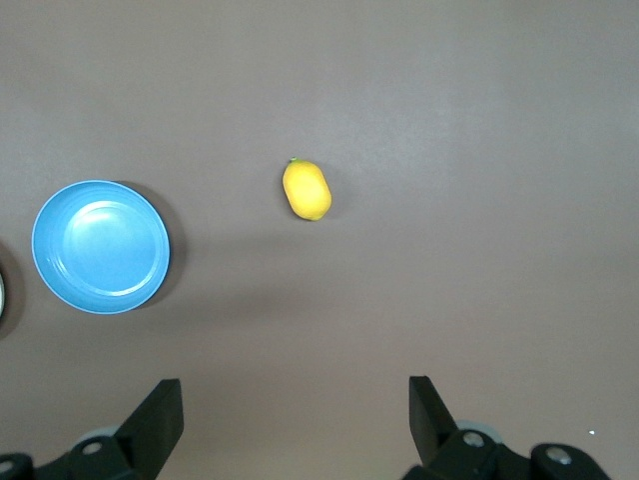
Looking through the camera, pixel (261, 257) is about 23 in away.
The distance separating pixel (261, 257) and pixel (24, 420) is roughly 19 in.
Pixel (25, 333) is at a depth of 24 in.
